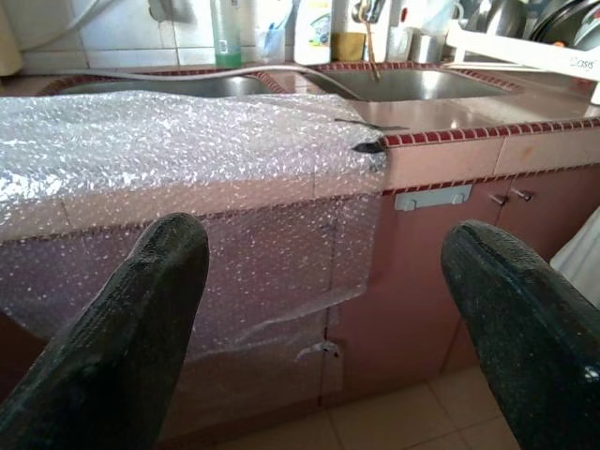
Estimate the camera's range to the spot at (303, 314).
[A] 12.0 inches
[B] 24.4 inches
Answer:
B
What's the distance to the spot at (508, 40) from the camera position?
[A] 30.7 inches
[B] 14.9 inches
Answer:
A
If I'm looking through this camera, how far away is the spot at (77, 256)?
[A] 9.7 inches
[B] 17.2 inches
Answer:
B
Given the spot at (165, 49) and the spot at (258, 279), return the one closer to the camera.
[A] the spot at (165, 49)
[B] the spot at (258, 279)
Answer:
B
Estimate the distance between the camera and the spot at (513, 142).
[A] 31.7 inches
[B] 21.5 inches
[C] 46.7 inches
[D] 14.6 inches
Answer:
B
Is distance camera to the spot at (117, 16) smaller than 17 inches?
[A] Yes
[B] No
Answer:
B
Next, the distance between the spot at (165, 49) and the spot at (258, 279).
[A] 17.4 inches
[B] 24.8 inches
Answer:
B
